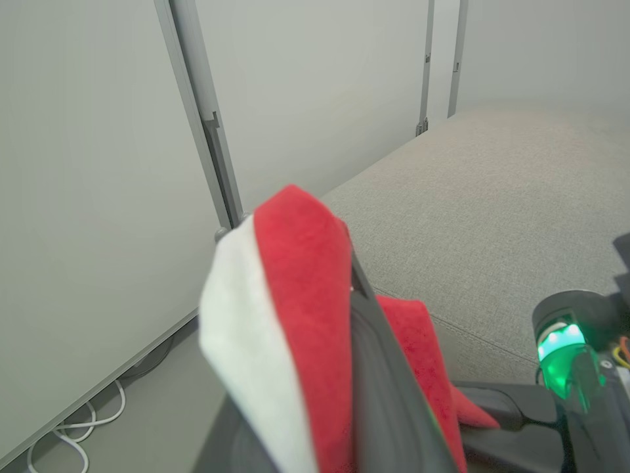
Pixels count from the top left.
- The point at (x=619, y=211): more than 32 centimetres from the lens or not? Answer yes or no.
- Yes.
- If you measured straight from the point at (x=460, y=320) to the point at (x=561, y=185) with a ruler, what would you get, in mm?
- 356 millimetres.
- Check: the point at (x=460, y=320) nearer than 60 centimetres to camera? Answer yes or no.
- Yes.
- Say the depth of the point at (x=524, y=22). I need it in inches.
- 41.4 inches.
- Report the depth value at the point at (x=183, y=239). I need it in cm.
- 71.9 centimetres.
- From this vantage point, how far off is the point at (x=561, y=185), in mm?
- 525 millimetres.
